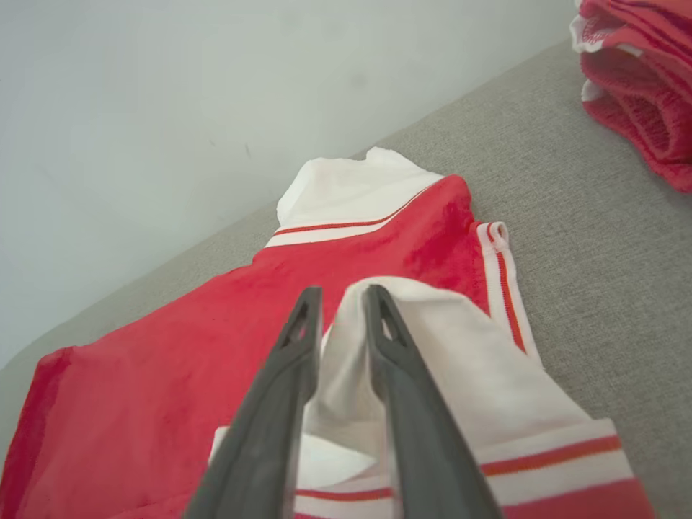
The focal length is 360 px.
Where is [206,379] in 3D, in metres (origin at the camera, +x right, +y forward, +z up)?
(-0.092, 0.230, -0.079)

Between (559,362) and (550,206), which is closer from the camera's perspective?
(559,362)

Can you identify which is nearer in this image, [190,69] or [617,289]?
[617,289]

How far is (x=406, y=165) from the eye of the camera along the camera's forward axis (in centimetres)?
28.1

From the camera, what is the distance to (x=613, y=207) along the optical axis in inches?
6.77

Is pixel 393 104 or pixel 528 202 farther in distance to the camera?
pixel 393 104

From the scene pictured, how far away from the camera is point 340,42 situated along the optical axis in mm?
439

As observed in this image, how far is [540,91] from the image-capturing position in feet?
0.87

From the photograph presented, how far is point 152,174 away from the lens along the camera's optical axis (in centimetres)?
53.2

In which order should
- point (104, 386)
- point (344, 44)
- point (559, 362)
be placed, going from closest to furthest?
point (559, 362), point (104, 386), point (344, 44)

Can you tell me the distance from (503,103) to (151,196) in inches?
19.81

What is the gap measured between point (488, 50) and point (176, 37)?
0.37 meters

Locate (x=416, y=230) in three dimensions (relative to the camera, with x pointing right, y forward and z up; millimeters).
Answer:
(40, 202, 17)

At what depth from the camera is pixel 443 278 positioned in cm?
18.3

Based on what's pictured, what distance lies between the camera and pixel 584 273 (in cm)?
15.9

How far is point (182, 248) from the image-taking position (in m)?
0.62

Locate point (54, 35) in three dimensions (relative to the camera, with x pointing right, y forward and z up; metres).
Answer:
(-0.335, 0.415, 0.257)

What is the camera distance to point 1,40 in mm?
413

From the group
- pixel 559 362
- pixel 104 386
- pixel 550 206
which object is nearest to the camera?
pixel 559 362

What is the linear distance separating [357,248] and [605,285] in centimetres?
13.5

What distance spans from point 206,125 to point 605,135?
0.46 meters

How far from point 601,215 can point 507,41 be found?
37.2 cm

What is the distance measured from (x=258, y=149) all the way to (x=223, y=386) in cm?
38.3
